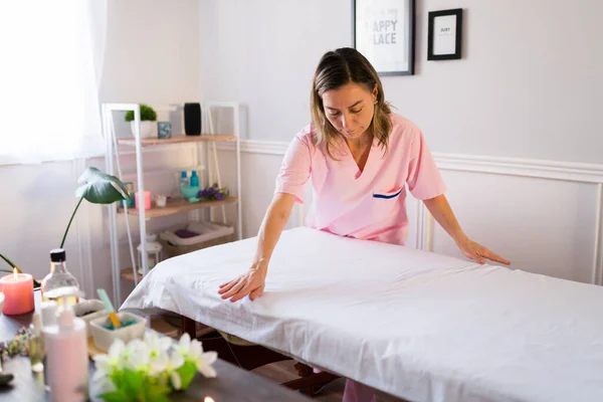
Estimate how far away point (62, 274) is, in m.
1.348
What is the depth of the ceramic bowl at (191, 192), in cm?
308.6
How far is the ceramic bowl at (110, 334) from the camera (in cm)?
122.1
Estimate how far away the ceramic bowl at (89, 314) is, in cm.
135.6
